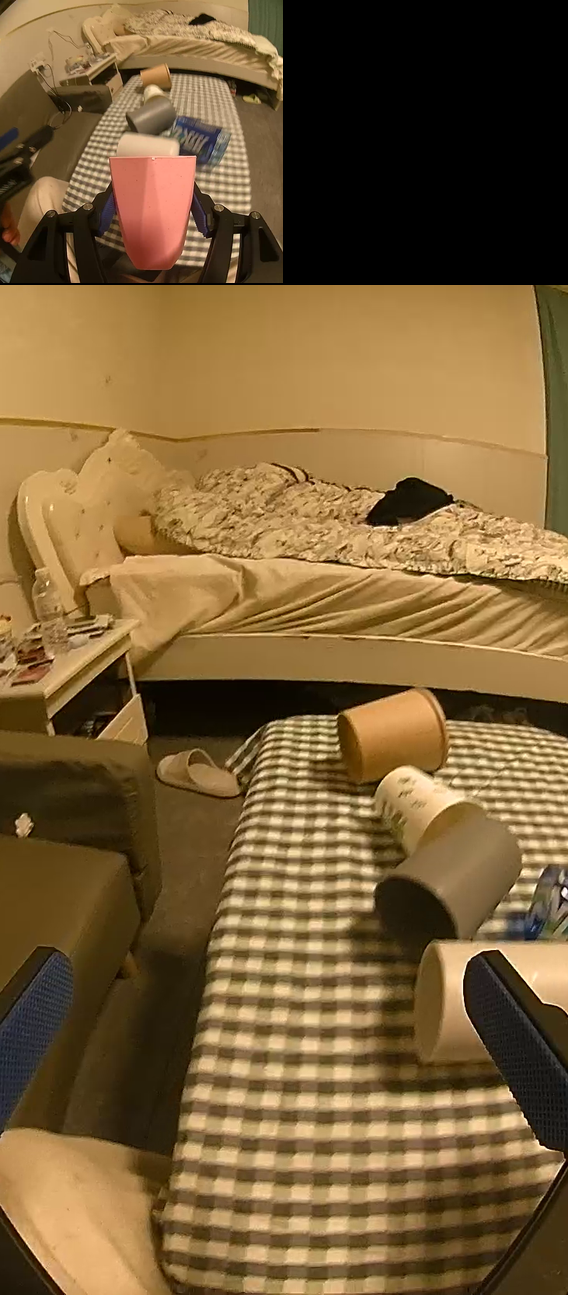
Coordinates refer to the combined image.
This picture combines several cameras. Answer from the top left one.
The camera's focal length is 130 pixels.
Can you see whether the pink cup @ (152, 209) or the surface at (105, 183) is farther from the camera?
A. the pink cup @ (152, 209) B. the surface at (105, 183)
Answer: B
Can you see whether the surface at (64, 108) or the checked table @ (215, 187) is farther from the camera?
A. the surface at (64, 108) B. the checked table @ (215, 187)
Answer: A
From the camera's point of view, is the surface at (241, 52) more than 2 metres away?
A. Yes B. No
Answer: B
